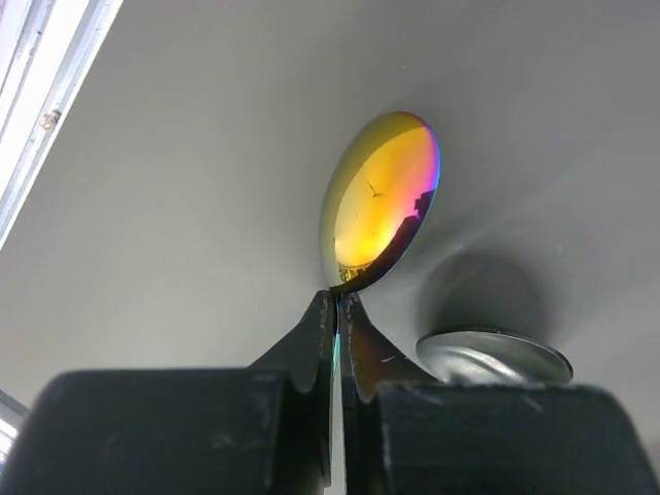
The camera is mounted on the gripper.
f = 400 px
Query: Guess how far the iridescent gold spoon seen at (378, 200) is from the lens. Reply in plain English.
Result: 11.8cm, roughly.
Query: What's the camera's distance to the spot at (411, 53)? Reply in plain English.
Result: The spot at (411, 53) sits about 11.0cm away.
Query: Range to the silver spoon bowl seen at (493, 357)? Reply in plain English.
Result: Looks like 13.1cm.
